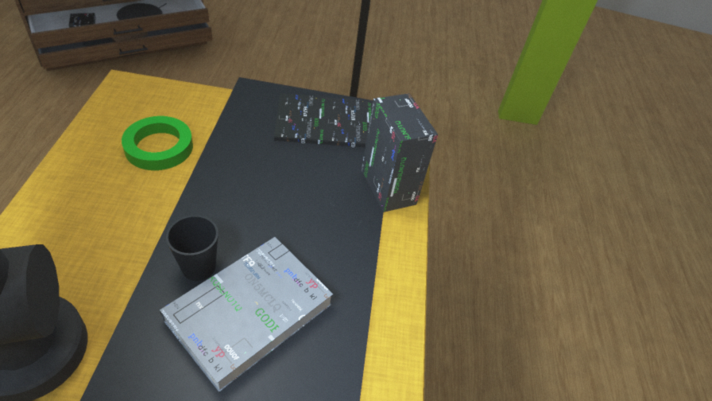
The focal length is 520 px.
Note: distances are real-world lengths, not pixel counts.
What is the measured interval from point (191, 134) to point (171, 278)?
286 millimetres

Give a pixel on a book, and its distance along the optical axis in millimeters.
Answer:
(245, 311), 688 millimeters

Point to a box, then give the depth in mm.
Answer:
(397,151), 766 mm

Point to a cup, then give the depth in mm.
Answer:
[193, 241], 751 mm

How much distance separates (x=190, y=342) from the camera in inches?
25.63

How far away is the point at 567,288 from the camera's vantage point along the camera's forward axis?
1.841m

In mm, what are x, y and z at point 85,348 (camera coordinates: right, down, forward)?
(-344, 188, 656)

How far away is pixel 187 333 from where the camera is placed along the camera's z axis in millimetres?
658

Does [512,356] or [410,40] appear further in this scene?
[410,40]

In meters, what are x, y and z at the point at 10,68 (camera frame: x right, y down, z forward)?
(-1.535, -0.588, 2.293)

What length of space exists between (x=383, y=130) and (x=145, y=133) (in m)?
0.438

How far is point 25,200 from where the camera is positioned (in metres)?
0.807

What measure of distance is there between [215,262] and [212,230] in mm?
55

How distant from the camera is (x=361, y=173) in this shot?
0.927m

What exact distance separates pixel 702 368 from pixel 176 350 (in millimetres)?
1739

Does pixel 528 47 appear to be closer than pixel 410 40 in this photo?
Yes

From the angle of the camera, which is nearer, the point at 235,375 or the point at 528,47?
the point at 235,375

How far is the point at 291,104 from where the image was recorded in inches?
40.04

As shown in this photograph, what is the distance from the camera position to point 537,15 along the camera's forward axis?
2.105 m

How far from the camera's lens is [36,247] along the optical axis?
56.0 cm
